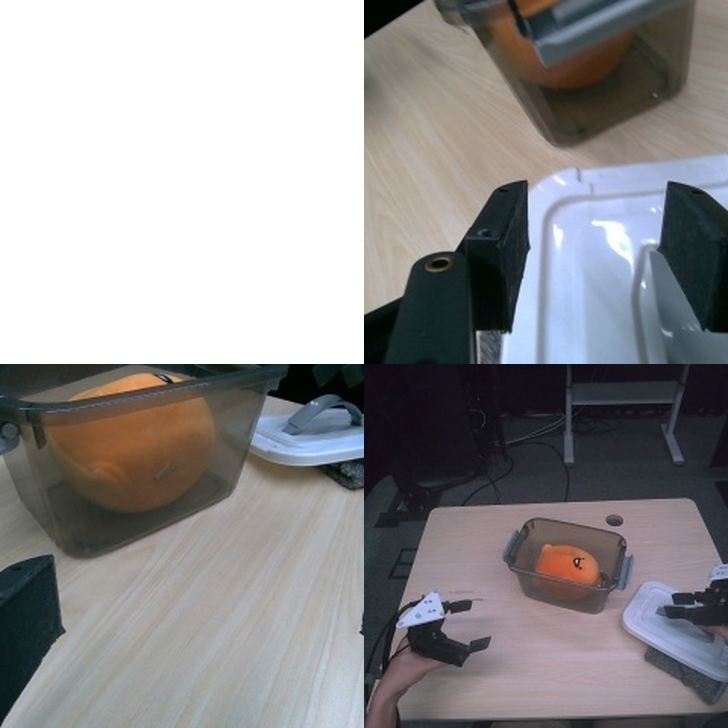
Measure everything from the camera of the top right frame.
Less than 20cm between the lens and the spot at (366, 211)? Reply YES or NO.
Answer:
NO
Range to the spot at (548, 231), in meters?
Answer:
~0.184m
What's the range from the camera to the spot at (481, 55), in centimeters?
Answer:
~39.9cm
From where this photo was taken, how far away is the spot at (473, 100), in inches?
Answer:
~13.7in
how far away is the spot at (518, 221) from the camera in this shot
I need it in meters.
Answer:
~0.089m
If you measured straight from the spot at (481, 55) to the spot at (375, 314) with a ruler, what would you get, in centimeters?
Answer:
~37.9cm
